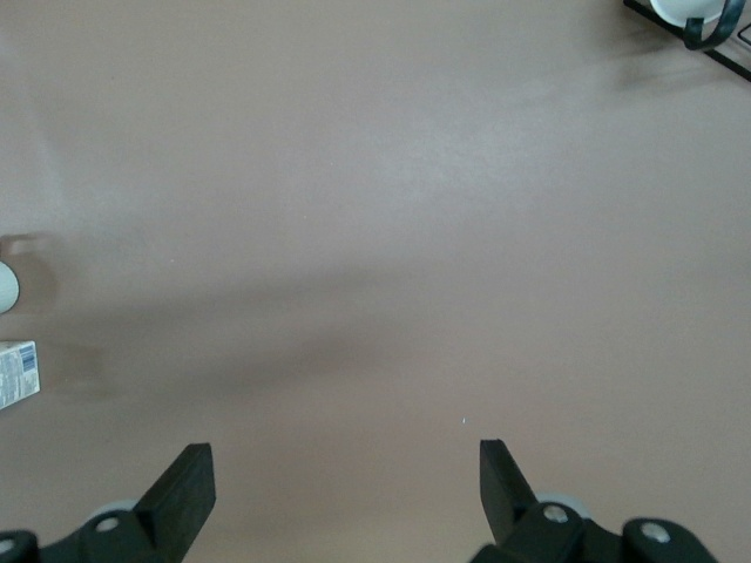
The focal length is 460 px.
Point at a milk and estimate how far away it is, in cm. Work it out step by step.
Location: (18, 373)
Endpoints: (20, 341), (20, 400)
Apparent span = 400 - 341 = 59 px
Real span ≈ 7.5 cm
Depth = focal length * real span / apparent span = 460 * 7.5 / 59 = 58.5 cm
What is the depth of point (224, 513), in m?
0.643
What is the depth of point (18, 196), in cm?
57.5
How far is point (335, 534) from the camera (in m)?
0.646
